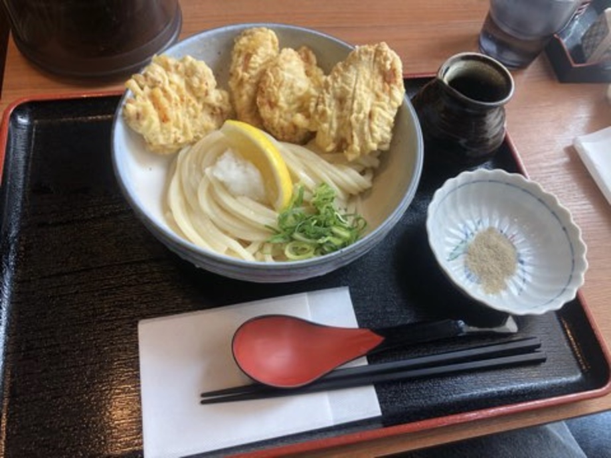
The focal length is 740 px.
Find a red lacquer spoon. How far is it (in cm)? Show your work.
Position in the image: (325, 344)
Edges: (234, 354), (517, 326)
Size in the image = √((517 − 234)² + (354 − 326)²) = 284 px
True size ≈ 17.8 cm
Depth = focal length × true size / size in the image = 740 × 17.8 / 284 = 46.4 cm
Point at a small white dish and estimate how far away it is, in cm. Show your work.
Position in the image: (519, 228)
Edges: (438, 189), (578, 287)
Size in the image = √((578 − 438)² + (287 − 189)²) = 171 px
True size ≈ 12.2 cm
Depth = focal length × true size / size in the image = 740 × 12.2 / 171 = 52.8 cm
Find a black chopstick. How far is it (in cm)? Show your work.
Position in the image: (396, 372)
Edges: (202, 401), (542, 353)
Size in the image = √((542 − 202)² + (401 − 353)²) = 343 px
True size ≈ 21.6 cm
Depth = focal length × true size / size in the image = 740 × 21.6 / 343 = 46.6 cm
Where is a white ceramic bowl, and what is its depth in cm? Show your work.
Position in the image: (377, 201)
Edges: (114, 156), (420, 174)
Size in the image = √((420 − 114)² + (174 − 156)²) = 307 px
True size ≈ 20.2 cm
Depth = focal length × true size / size in the image = 740 × 20.2 / 307 = 48.7 cm
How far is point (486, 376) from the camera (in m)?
0.476
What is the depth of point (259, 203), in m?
0.495
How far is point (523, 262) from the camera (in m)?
0.528
